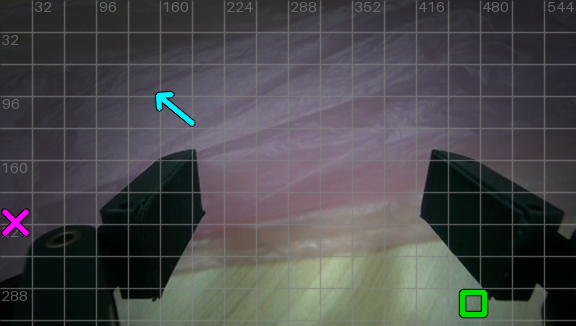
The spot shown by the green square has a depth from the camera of 10.6 centimetres.
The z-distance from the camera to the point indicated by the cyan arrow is 15.5 centimetres.
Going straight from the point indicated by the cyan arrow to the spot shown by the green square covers 16.9 centimetres.
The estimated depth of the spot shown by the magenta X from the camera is 12.2 centimetres.
